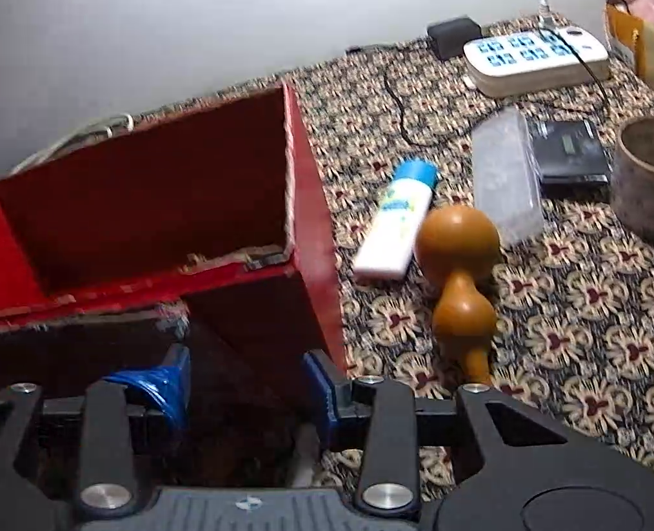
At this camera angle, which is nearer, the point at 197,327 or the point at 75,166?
the point at 197,327

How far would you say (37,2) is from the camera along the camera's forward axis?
55.3 centimetres

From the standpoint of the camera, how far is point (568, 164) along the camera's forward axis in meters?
0.35

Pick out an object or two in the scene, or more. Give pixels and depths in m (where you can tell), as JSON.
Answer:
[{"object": "wooden gourd", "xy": [458, 263], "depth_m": 0.293}, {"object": "blue cap", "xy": [416, 172], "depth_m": 0.395}, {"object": "white power strip", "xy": [535, 60], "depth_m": 0.459}, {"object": "patterned counter", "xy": [609, 334], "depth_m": 0.271}, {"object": "clear plastic case", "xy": [506, 180]}]

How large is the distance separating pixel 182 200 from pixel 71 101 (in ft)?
1.50

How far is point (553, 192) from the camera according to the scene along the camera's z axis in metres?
0.37

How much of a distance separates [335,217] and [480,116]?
19.9cm

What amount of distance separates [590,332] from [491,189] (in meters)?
0.13

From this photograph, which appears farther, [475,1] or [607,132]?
[475,1]

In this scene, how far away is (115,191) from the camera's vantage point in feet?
1.26

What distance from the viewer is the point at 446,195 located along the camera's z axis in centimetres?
39.5

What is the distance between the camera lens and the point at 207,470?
0.893ft

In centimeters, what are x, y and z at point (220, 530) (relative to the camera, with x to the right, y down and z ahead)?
(-1.2, 3.3, 5.2)

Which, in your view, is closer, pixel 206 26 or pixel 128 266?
pixel 128 266

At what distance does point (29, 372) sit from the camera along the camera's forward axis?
0.25 m

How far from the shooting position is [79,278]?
0.45 metres

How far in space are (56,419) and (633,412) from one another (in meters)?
0.28

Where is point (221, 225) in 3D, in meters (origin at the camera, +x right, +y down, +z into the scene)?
(-0.092, -0.035, 0.413)
